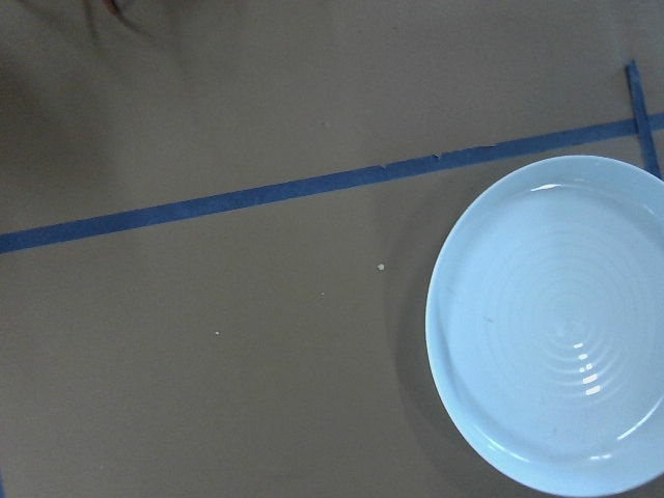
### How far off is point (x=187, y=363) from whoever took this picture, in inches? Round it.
Maybe 9 in.

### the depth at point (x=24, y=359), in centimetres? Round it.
Maybe 23 cm.

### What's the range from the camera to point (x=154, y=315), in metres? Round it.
Around 0.24 m.

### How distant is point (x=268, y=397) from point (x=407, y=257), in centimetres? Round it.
Roughly 10 cm.

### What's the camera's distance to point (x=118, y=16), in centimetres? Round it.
It's roughly 24 cm from the lens.

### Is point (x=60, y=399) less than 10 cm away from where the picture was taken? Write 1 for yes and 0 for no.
0

